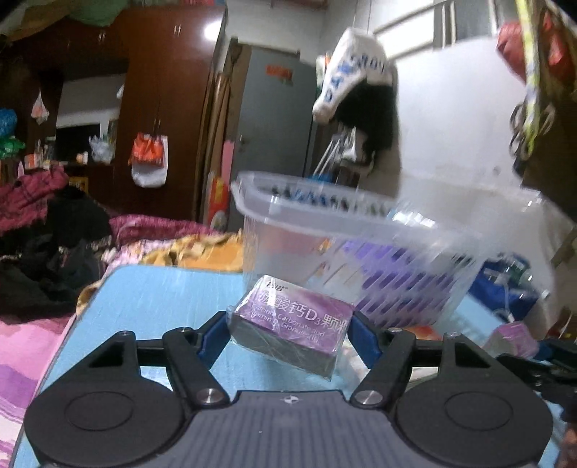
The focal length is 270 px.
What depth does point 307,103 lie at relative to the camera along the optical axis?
2407 mm

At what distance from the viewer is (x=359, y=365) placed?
0.189 metres

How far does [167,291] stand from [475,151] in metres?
1.060

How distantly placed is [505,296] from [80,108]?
3495 mm

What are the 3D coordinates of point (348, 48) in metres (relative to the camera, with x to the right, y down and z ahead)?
(0.290, -1.014, 1.002)

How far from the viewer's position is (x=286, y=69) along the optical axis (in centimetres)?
219.3

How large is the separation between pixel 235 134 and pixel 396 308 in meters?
2.504

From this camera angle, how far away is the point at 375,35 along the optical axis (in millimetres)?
1089

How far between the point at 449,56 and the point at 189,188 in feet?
6.917

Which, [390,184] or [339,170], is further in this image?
[339,170]

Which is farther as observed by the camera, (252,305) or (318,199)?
(318,199)

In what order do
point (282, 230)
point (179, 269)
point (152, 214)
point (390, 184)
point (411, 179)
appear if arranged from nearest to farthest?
point (282, 230) → point (179, 269) → point (411, 179) → point (390, 184) → point (152, 214)

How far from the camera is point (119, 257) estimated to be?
86.5cm

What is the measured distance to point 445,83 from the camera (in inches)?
33.89

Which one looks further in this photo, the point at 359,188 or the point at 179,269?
the point at 359,188

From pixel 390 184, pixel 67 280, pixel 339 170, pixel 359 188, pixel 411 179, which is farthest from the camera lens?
pixel 339 170

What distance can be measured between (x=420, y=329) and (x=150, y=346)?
0.836 ft

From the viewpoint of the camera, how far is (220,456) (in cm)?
4.2

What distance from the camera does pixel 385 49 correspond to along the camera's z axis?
1221 millimetres

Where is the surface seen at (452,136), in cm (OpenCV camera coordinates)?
(66.8, -49.3, 88.0)

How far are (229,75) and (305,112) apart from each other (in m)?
0.888

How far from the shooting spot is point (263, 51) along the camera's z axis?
2.063 m

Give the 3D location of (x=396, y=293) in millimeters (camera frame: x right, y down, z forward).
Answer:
(99, 34, 234)
